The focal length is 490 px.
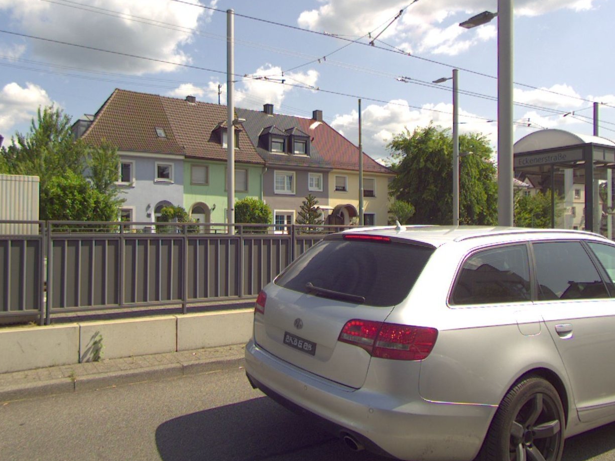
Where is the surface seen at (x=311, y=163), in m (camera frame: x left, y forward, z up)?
(-0.24, 38.17, 4.99)

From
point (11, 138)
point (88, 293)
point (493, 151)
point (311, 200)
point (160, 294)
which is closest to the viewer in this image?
point (88, 293)

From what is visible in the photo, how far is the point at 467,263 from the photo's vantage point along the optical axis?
176 inches

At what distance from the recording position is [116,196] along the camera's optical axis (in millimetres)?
24679

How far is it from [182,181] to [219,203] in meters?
3.04

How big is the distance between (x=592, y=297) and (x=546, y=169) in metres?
8.37

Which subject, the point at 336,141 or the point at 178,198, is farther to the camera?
the point at 336,141

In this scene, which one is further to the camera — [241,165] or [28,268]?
[241,165]

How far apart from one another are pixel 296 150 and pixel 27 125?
19593 millimetres

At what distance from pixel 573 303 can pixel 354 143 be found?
41849mm

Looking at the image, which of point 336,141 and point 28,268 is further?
point 336,141

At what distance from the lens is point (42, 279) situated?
178 inches

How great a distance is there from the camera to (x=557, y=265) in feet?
12.7

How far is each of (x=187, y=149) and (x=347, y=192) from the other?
14.4 meters

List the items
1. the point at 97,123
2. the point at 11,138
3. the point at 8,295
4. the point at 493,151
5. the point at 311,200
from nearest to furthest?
the point at 8,295, the point at 493,151, the point at 11,138, the point at 97,123, the point at 311,200

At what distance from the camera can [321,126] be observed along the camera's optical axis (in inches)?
1734

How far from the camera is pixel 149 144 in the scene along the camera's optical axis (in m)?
30.7

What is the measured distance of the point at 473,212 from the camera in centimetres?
4393

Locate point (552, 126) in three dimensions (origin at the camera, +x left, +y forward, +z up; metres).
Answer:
(-5.02, 10.77, 2.08)

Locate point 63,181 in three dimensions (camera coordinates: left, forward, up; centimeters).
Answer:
(1200, 2315, 229)

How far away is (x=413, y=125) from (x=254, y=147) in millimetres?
14284

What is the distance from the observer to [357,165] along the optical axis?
36576 millimetres

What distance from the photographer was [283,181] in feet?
123
